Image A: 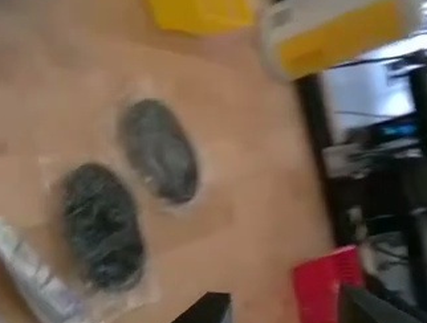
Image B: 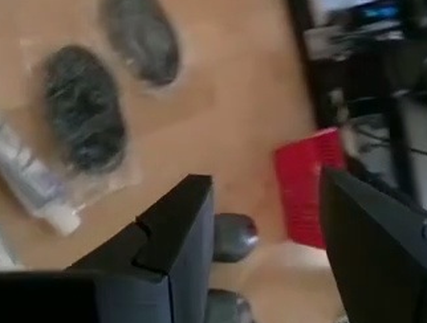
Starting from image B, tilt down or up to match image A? up
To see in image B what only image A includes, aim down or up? up
